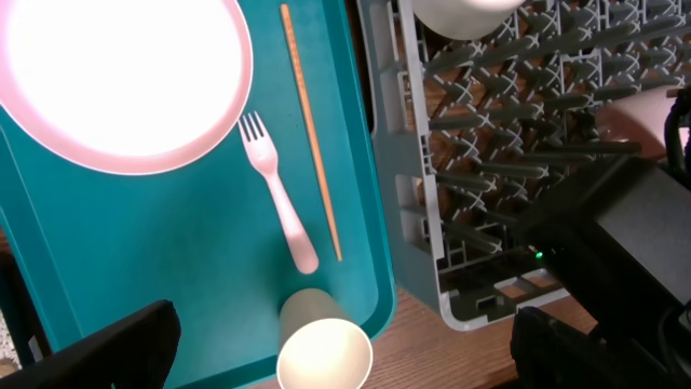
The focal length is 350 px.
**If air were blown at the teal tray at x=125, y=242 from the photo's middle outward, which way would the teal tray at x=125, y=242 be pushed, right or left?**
left

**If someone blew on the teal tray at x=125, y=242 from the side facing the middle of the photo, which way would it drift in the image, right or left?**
left

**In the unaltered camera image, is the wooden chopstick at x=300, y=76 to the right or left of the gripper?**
left

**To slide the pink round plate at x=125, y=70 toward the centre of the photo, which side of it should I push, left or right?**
left

